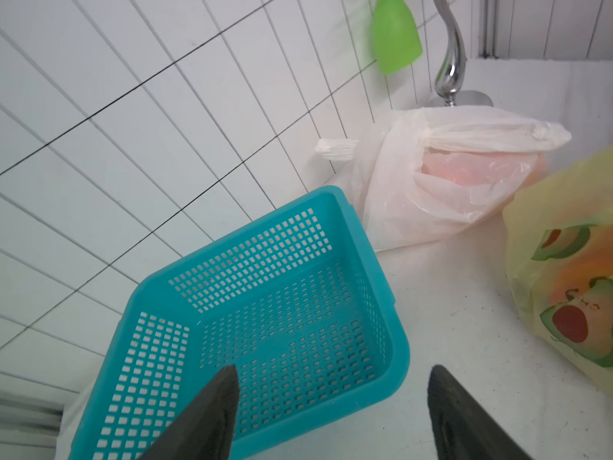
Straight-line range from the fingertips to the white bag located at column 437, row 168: 306 mm.
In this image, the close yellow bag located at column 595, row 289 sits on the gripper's right.
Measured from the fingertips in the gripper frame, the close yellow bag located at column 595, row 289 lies 204 mm to the right, 37 mm down and 93 mm forward.
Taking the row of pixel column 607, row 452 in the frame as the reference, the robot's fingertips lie above it.
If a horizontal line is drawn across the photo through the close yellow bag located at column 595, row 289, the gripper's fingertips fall below it.
